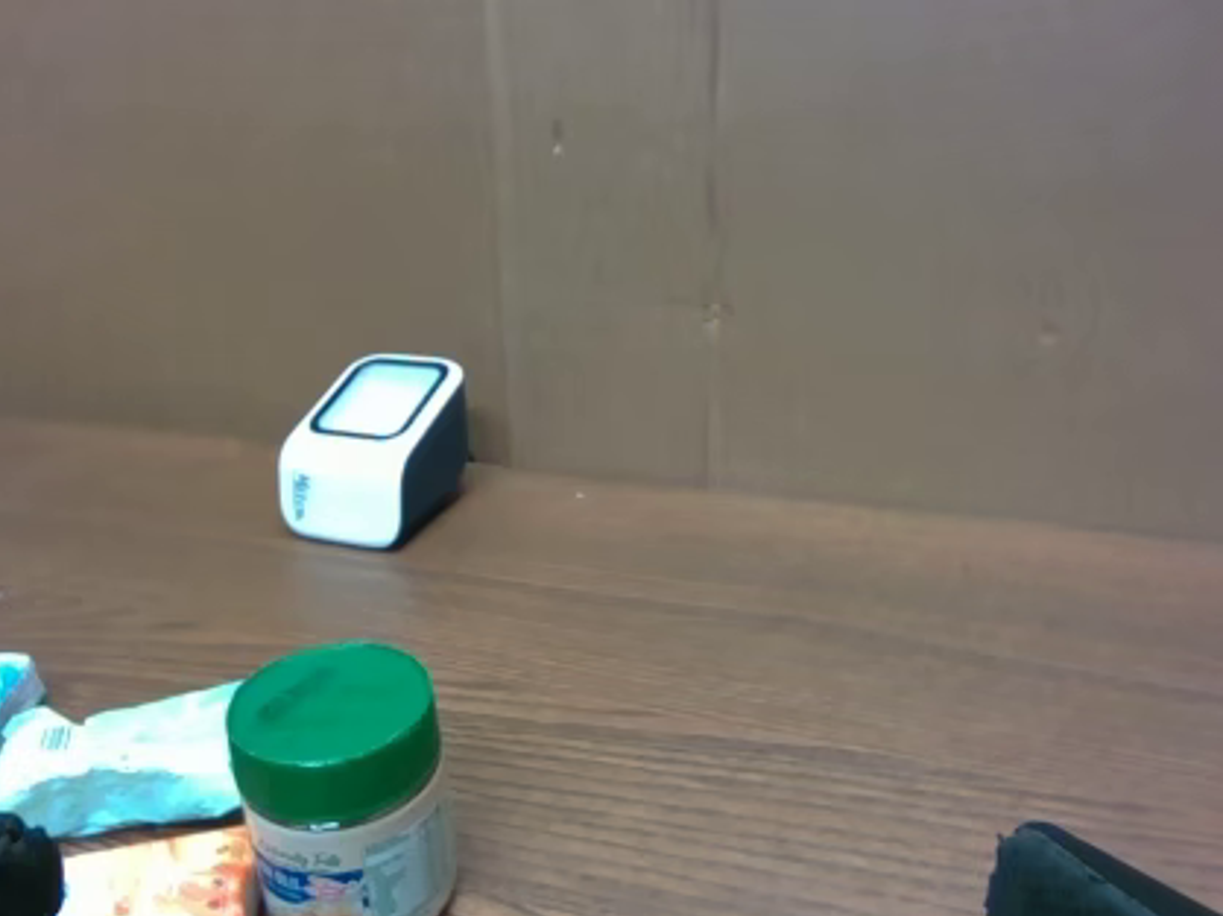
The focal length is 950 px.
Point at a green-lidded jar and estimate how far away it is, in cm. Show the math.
Pixel: (332, 721)
Opposite edges: (246, 815), (442, 785)
Size in pixels = √((442 − 246)² + (815 − 785)²) = 198 px
Physical size ≈ 6.0 cm
Depth = focal length × physical size / size in pixels = 950 × 6.0 / 198 = 28.8 cm
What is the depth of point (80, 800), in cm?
36.4
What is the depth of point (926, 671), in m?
0.443
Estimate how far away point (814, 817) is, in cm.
35.9
